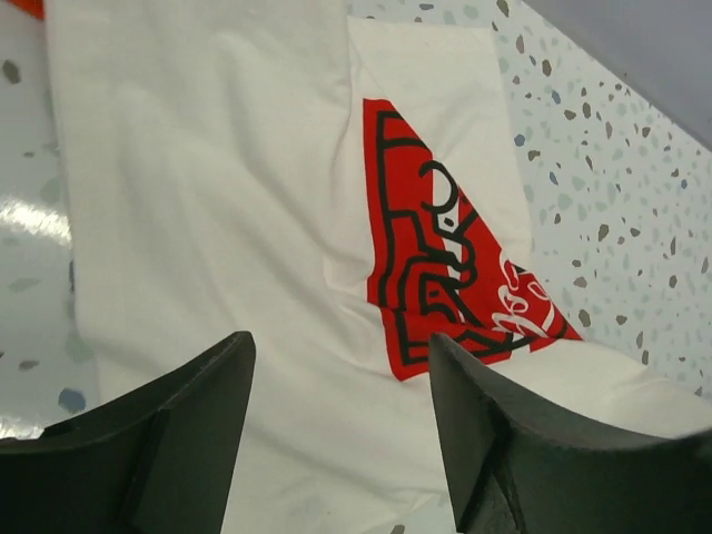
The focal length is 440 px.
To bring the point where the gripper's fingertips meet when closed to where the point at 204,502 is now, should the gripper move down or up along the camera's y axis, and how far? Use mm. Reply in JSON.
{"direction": "down", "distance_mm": 30}

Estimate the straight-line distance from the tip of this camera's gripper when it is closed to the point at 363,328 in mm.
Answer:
190

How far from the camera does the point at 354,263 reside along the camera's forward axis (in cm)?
33.8

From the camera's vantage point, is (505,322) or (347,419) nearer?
(347,419)

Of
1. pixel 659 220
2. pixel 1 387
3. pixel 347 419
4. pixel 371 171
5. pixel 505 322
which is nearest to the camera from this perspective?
pixel 1 387

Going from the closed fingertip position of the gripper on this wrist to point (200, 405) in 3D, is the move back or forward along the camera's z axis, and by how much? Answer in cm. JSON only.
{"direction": "back", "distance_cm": 5.0}

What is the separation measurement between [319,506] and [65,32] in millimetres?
353

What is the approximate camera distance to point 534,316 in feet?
1.298

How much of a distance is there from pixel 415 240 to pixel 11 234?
266 millimetres

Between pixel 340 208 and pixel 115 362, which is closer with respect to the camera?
pixel 115 362

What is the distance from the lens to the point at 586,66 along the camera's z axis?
491 mm

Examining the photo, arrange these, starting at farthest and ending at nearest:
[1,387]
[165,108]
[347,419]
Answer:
[347,419]
[165,108]
[1,387]

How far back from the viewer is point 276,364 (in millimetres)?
304

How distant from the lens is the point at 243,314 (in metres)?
0.297

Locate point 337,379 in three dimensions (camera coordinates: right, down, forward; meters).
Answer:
(-0.019, 0.081, 0.324)

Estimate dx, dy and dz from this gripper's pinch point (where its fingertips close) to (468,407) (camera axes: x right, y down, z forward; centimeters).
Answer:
(3.2, 0.6, -5.2)

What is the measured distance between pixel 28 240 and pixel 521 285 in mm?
363

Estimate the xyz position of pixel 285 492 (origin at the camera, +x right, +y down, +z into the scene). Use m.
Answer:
(-0.054, 0.154, 0.300)

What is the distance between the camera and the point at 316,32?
34.0 centimetres

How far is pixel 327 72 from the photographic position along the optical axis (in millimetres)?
341

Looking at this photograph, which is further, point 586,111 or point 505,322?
point 586,111

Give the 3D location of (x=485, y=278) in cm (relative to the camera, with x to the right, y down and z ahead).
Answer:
(10.5, 0.7, 37.2)

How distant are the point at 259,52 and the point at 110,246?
174 millimetres

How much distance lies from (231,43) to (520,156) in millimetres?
283

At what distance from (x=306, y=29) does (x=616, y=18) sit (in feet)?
1.221

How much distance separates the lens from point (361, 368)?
333 mm

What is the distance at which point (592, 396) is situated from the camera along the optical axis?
0.446 meters
